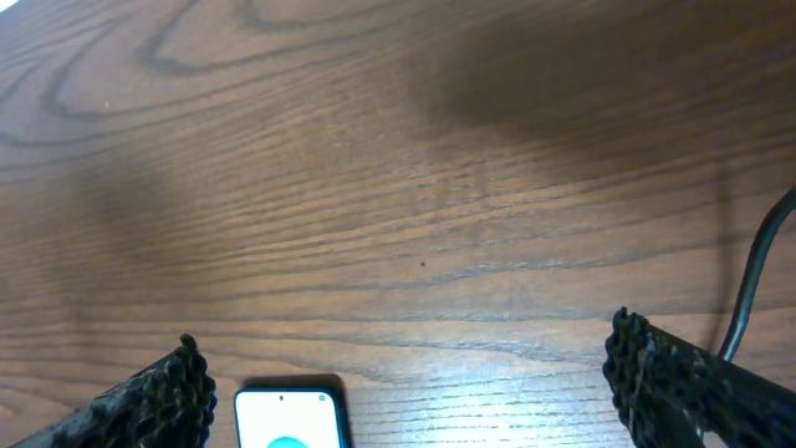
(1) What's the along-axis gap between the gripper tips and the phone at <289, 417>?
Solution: 9.8 centimetres along the approach axis.
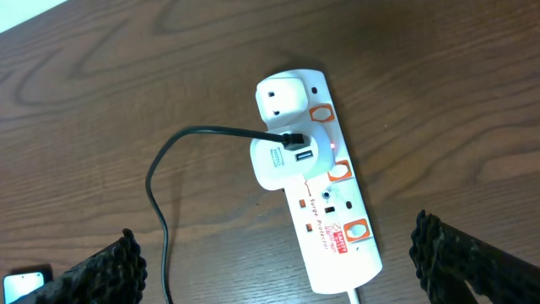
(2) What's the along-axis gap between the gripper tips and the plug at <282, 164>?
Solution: 13.3 centimetres along the approach axis.
